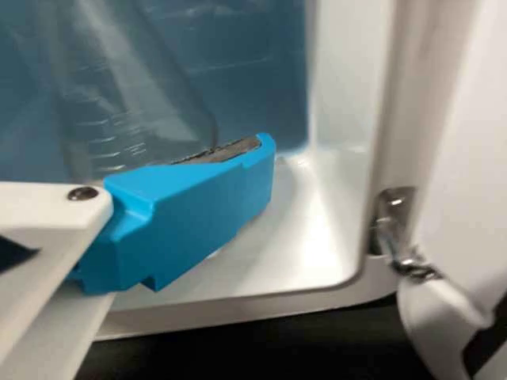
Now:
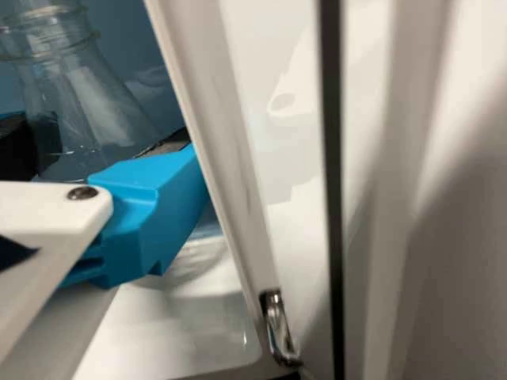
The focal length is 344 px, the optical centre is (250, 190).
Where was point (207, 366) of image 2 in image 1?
[284, 283]
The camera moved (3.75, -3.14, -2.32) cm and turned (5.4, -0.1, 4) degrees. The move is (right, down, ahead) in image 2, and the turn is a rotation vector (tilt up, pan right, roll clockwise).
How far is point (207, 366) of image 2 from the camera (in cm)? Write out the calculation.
Match in image 1: (284, 283)
Lens distortion: small
Without the rotation = (284, 283) rotated by (-5.4, 0.1, -4) degrees = (293, 316)
Shift in x = 293 - 207 = 86 px
Pixels from centre = 293 - 250 = 43 px
Depth = (focal length · move right - pixels from centre · move ahead) / shift = (344 · 3.75 - 43 · (-2.32)) / 86 = (1290 - (-99.76)) / 86 = 1389.76 / 86 = 16.2 cm
